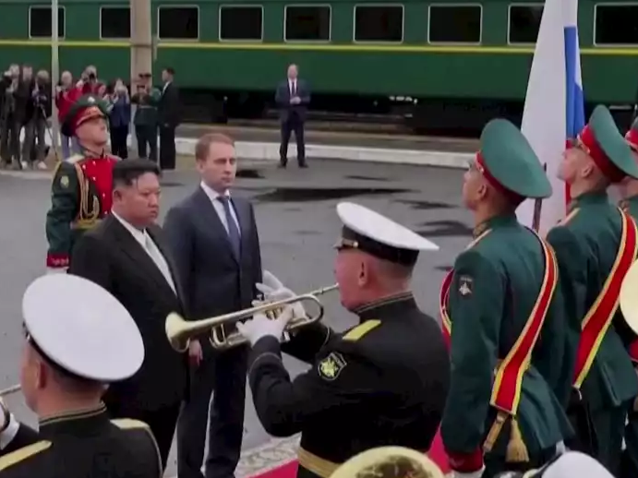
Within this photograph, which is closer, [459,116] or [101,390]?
[101,390]

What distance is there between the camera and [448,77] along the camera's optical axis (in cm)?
2700

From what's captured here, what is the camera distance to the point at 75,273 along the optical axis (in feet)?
19.2

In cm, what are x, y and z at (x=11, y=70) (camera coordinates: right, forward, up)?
(-544, 2430, 298)

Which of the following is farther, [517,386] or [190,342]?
[190,342]

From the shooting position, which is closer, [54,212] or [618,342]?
[618,342]

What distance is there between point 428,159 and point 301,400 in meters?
20.9

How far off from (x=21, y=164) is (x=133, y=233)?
18.4 m

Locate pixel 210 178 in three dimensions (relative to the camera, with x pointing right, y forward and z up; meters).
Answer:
(-0.52, 6.59, 0.29)

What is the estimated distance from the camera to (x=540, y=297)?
4852mm

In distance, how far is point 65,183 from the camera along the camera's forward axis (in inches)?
296

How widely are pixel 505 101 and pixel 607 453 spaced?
72.1 ft

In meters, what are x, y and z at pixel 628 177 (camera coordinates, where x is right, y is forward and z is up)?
(1.27, 5.78, 0.25)

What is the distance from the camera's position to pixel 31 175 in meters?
22.3

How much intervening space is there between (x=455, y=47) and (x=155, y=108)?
6468mm

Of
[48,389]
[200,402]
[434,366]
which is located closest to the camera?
[48,389]

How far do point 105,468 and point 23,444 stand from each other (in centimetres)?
49

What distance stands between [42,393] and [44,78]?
72.3ft

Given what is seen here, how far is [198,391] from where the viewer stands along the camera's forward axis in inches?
261

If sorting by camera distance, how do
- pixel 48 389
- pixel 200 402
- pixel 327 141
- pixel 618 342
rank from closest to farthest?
pixel 48 389, pixel 618 342, pixel 200 402, pixel 327 141

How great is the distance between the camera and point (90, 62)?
3090 cm

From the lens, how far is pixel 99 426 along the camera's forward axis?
3172mm

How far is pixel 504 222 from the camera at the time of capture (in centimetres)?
486
